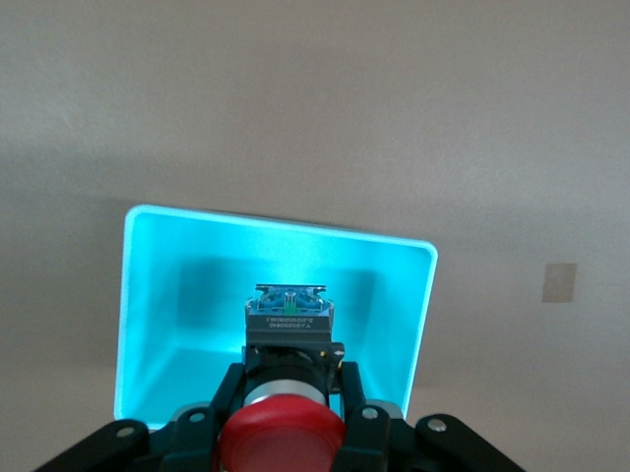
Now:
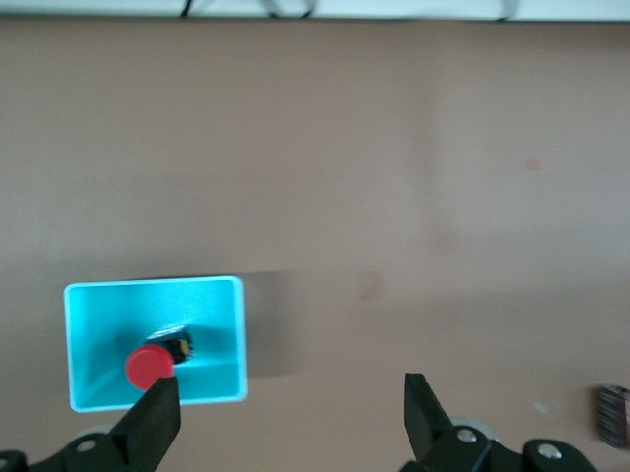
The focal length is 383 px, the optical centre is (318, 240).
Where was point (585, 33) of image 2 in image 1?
out of view
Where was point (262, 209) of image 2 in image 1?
[439, 136]
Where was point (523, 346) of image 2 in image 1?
out of view
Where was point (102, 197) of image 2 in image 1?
[188, 61]
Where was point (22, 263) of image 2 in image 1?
[38, 150]
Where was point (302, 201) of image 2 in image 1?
[502, 134]
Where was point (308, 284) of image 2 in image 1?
[478, 264]
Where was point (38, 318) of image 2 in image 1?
[58, 245]
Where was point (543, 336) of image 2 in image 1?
out of view
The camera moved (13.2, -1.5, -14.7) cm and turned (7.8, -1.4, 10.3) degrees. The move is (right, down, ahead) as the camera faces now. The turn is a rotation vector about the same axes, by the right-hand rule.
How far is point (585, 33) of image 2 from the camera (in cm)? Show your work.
Same point in image 1: out of view, so can't triangulate
Depth by eye: about 42.6 cm
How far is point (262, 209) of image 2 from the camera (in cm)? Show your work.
Same point in image 1: (439, 136)
Lens distortion: small
Corrected for the turn = (439, 136) rotated by (-7.8, 1.4, -10.3) degrees = (430, 169)
Disparity in x = 430 - 262 = 168 px
Pixels from centre = 430 - 318 = 112 px
Depth = (focal length * move right - pixels from centre * move ahead) / disparity = (383 * 13.2 - 112 * (-14.7)) / 168 = (5055.6 - (-1646.4)) / 168 = 6702 / 168 = 39.9 cm
